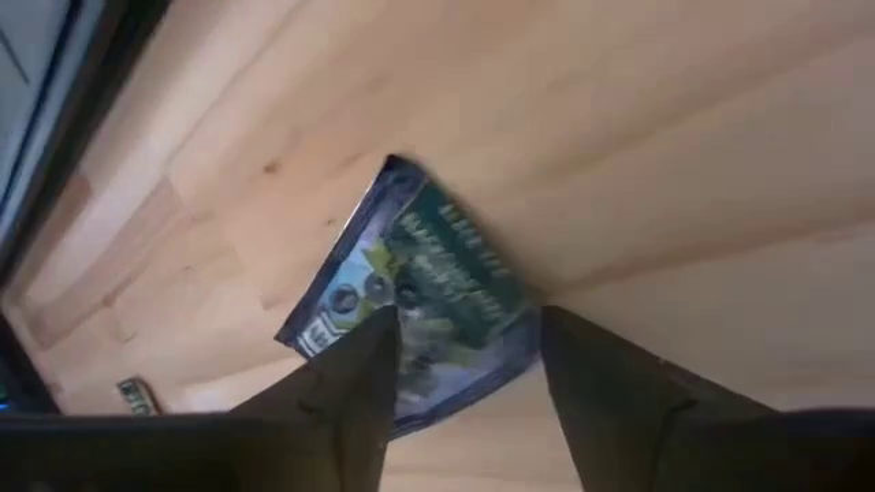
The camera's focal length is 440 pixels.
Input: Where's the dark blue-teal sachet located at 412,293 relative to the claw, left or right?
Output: Left
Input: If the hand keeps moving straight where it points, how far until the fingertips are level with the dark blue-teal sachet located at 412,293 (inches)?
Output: ~0.5 inches
